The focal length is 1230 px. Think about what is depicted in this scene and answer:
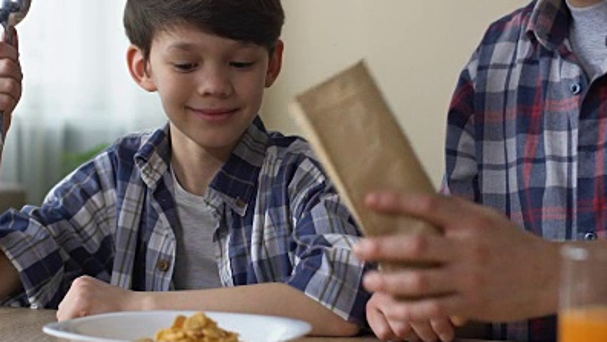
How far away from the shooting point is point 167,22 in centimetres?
189

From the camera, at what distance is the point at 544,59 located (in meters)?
1.81

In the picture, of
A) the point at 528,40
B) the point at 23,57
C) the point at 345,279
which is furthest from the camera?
the point at 23,57

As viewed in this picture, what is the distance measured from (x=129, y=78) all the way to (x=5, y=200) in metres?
1.18

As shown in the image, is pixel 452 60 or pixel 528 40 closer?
pixel 528 40

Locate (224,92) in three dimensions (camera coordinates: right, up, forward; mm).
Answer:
(-119, 118, 1849)

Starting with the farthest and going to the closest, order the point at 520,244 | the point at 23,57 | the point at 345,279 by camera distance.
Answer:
the point at 23,57
the point at 345,279
the point at 520,244

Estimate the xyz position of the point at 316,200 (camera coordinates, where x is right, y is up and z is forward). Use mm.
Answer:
(19, -42, 1785)

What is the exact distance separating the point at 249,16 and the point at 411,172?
0.72m

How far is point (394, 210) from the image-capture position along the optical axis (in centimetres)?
113

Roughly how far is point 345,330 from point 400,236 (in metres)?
0.37

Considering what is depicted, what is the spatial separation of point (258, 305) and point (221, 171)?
388 millimetres

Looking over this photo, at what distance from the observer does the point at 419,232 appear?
3.88 ft

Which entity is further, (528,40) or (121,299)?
(528,40)

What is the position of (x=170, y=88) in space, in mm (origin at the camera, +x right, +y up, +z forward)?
(-203, 127, 1881)

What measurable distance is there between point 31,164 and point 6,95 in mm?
2030

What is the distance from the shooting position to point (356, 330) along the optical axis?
1.50 m

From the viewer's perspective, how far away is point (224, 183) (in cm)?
188

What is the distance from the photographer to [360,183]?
1184mm

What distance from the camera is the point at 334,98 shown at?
3.88ft

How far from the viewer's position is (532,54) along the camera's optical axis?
1.82 metres

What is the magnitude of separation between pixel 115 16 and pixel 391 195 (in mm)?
2985
